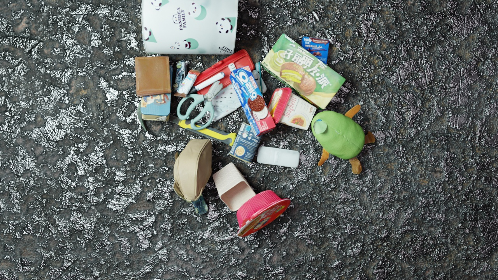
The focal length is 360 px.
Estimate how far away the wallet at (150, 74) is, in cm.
105.3
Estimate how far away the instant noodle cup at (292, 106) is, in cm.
110.5
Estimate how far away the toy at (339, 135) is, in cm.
110.5
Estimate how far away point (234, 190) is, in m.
1.053
